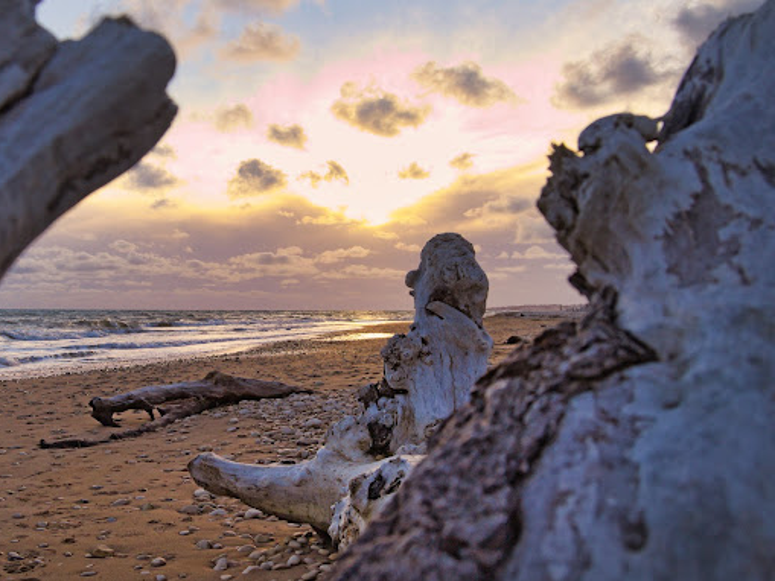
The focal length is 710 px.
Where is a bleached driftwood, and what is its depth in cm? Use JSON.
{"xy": [387, 411], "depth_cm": 204.3}
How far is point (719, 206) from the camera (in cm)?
129.8
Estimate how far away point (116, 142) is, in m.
1.334
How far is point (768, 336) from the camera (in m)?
1.241
